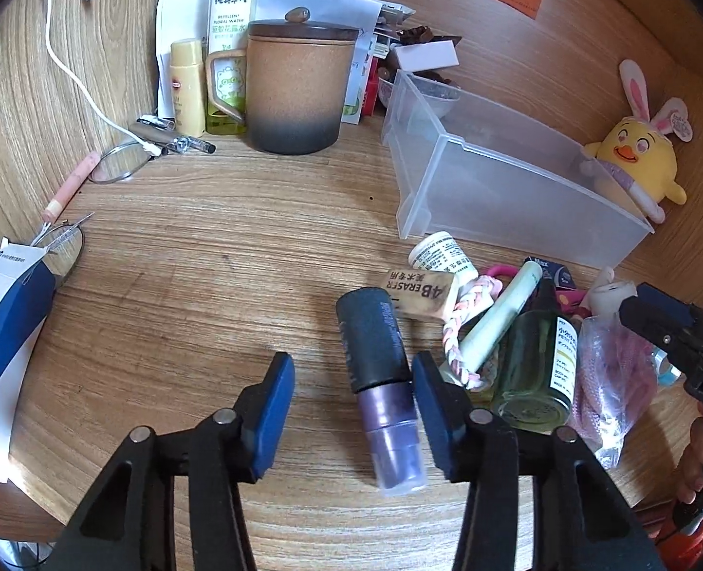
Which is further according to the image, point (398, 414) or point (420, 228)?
point (420, 228)

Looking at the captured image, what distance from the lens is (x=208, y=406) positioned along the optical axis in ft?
0.367

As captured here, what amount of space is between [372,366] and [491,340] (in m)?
0.067

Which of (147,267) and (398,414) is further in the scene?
(147,267)

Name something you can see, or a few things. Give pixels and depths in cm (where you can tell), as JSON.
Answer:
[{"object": "green glass bottle", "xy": [539, 364]}, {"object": "lidded brown mug", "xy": [301, 86], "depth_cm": 18.3}, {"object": "black cap", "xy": [383, 374], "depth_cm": 11.0}, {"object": "eraser", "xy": [422, 288], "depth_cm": 14.1}]

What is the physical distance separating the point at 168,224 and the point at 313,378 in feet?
0.456

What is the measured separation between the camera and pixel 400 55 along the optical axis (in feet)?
0.835

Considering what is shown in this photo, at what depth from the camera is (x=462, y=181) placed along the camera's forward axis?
6.38 inches

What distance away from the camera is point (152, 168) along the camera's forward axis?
204mm

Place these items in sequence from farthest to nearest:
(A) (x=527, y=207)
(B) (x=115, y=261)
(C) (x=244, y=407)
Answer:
(A) (x=527, y=207)
(B) (x=115, y=261)
(C) (x=244, y=407)

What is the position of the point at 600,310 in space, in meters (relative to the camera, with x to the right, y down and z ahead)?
(0.165, 0.017, 0.147)

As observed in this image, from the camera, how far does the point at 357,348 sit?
0.389 feet

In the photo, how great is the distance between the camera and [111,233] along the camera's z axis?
156mm

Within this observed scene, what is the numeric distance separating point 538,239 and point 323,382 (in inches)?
7.83

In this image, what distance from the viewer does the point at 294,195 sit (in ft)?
0.671

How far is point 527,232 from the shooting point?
200 millimetres

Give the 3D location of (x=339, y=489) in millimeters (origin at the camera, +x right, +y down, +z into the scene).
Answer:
(-5, 83, 101)

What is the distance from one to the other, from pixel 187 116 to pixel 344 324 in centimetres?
24.8
